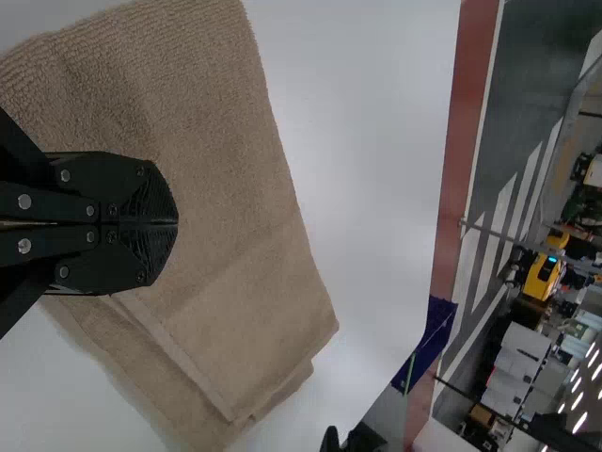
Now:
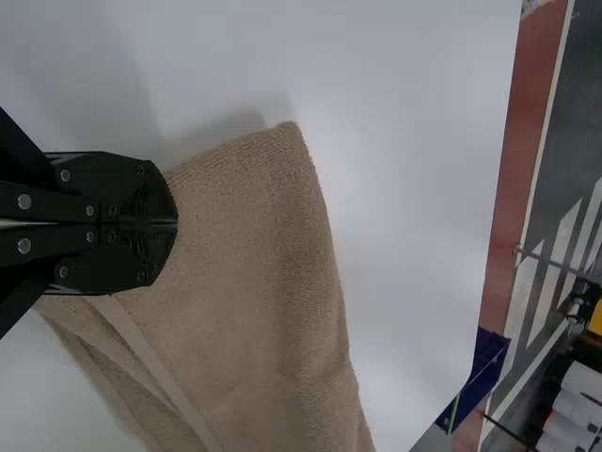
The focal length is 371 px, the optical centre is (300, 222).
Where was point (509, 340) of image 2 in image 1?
[456, 305]
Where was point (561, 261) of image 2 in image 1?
[499, 231]
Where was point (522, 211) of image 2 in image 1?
[465, 186]
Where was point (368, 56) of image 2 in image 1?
[330, 35]
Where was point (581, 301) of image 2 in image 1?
[517, 267]
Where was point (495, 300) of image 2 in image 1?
[443, 270]
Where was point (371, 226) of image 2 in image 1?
[335, 194]
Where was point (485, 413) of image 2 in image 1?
[437, 375]
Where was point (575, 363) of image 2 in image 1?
[512, 323]
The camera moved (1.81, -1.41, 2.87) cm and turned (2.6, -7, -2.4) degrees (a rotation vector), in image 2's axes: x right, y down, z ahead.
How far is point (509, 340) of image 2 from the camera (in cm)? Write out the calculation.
Match in image 1: (456, 305)
Lens distortion: small
Without the rotation = (456, 305) rotated by (-2.6, 7, 2.4) degrees = (510, 337)
Disparity in y = 337 - 340 = -3 px, too small to triangulate
Depth: about 209.2 cm
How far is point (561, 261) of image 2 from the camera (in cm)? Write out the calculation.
Match in image 1: (499, 231)
Lens distortion: small
Without the rotation = (499, 231) rotated by (-2.6, 7, 2.4) degrees = (561, 259)
Disparity in y = 259 - 261 = -2 px, too small to triangulate
Depth: about 464.7 cm
